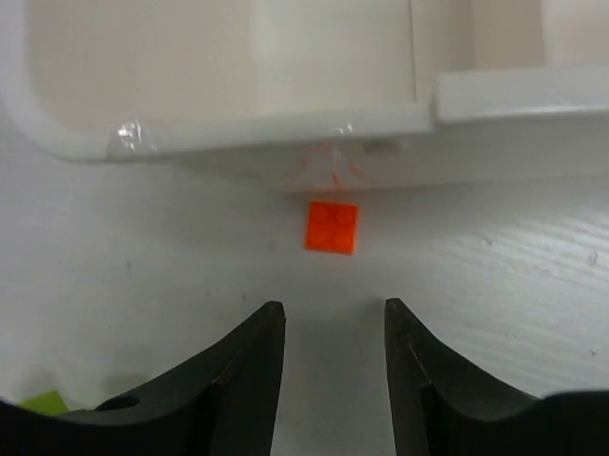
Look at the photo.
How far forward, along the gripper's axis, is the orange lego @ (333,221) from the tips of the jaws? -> approx. 2.8 cm
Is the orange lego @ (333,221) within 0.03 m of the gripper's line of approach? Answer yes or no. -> yes
